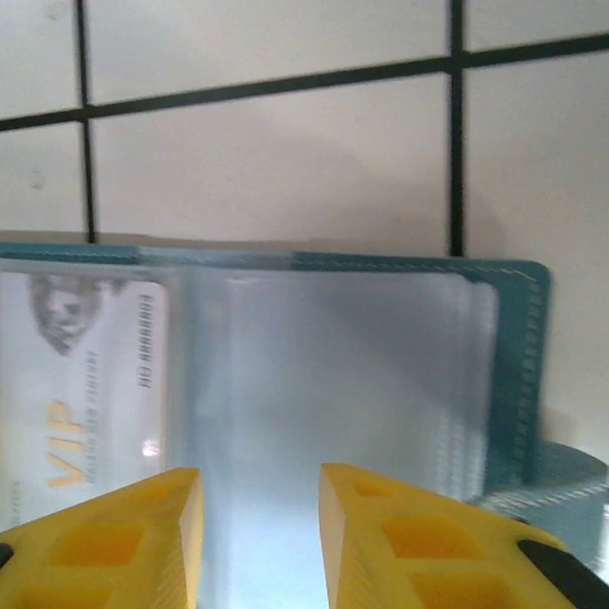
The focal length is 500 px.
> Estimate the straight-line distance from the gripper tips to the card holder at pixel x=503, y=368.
6.2 cm.
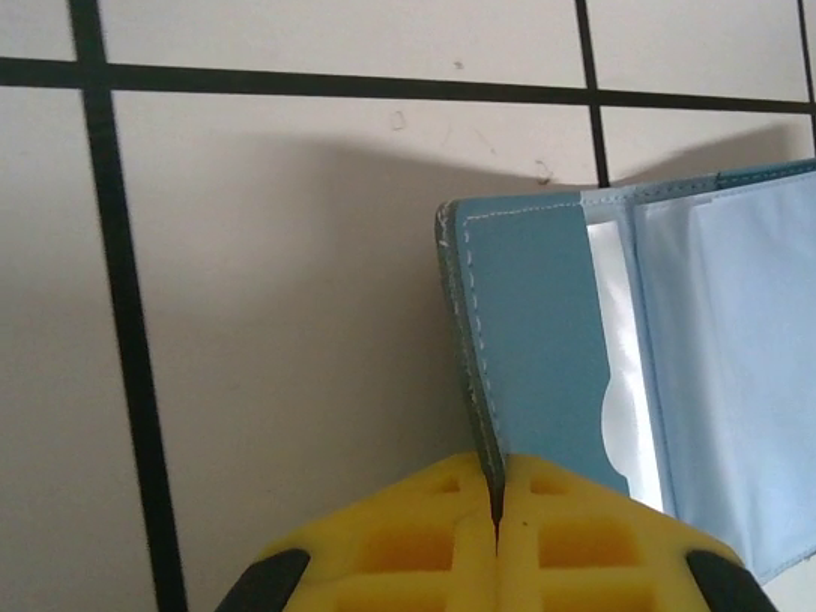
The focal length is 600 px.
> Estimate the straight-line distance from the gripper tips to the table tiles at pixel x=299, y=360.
3.7 cm.
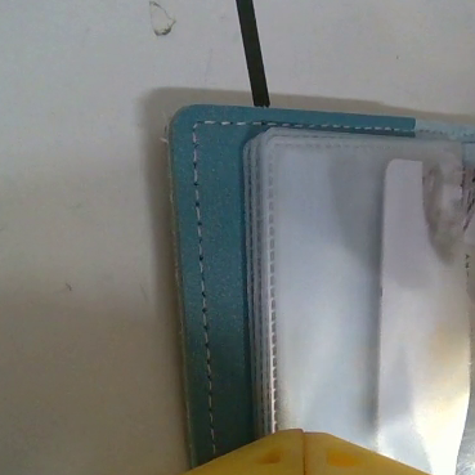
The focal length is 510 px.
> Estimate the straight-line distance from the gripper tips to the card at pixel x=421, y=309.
4.3 cm.
